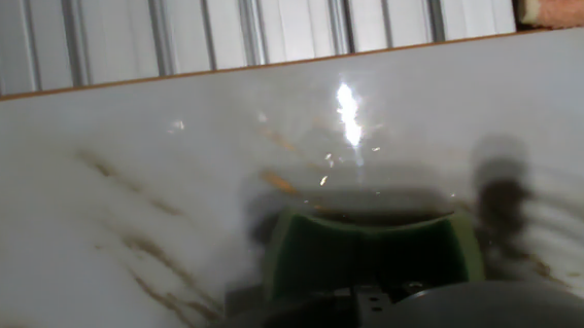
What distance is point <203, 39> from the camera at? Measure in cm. 23.8
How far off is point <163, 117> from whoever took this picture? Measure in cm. 23.8
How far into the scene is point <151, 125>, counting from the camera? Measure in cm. 23.8
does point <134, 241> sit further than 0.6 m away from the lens No
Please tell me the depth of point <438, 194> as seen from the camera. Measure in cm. 23.2
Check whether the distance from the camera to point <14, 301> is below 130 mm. No
